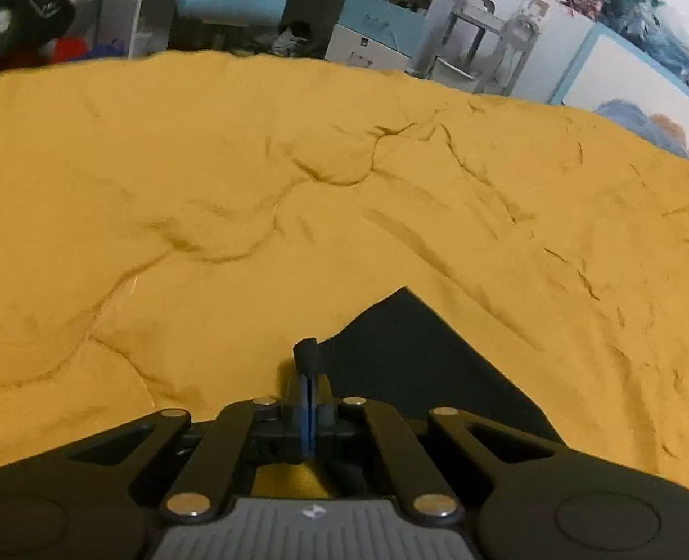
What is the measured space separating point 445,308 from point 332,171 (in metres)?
0.126

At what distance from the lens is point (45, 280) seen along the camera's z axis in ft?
0.480

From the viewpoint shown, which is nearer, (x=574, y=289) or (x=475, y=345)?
(x=475, y=345)

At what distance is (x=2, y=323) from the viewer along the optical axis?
12.2 centimetres

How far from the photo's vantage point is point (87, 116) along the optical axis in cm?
20.6

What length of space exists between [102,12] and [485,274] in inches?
83.13

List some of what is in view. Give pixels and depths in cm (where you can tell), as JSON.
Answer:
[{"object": "pants", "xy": [423, 357]}, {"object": "wrinkled yellow cover", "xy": [197, 199], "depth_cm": 22.2}]

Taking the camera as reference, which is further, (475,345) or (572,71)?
(572,71)

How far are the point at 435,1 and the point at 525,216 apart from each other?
4.571 ft

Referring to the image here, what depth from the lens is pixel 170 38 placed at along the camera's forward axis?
158.4cm

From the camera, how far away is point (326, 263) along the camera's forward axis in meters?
0.243

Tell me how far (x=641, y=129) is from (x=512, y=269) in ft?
3.599

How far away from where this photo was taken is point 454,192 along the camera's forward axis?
0.357 metres

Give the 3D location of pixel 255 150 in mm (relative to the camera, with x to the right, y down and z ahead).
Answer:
(-59, -88, 270)

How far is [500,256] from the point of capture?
330 millimetres

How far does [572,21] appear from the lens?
1.325m

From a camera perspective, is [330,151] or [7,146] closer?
[7,146]

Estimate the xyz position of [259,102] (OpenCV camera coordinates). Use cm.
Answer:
(-6.5, -13.9, 30.1)
